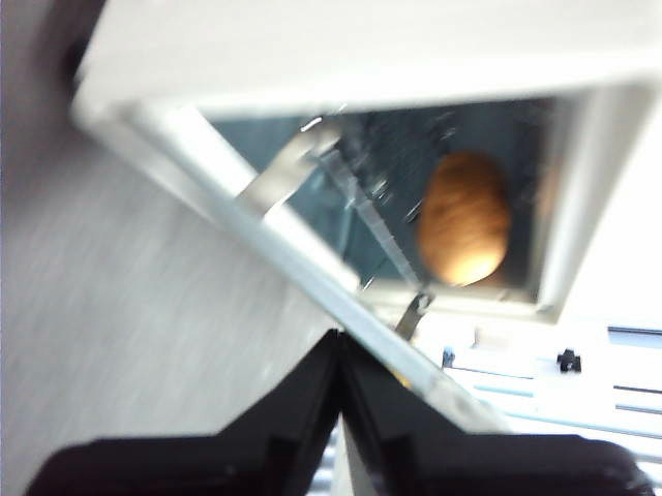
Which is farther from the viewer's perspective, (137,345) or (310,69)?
(137,345)

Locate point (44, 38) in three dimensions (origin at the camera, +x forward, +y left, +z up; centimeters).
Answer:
(18.1, 11.3, 8.1)

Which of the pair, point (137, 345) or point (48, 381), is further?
point (137, 345)

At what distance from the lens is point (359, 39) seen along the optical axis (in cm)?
12.3

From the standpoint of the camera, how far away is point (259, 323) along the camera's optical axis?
0.34 meters

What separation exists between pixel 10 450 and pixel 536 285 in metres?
0.33

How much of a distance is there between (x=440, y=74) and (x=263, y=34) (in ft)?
0.17

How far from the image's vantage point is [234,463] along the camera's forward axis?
2.10 inches

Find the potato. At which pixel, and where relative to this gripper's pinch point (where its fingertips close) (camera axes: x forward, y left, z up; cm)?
[465,217], offset (16.8, -7.8, 4.9)

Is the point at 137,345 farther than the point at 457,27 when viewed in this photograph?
Yes

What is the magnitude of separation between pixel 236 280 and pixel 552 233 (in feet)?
0.63

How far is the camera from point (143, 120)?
161 mm

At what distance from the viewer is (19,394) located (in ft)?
0.59

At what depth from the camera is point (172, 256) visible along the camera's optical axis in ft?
0.83

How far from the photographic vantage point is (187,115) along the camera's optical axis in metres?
0.19

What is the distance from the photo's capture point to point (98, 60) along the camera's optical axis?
0.15 m

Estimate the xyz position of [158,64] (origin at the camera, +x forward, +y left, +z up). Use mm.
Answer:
(145, 55, 56)

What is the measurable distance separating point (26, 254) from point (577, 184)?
0.21 meters
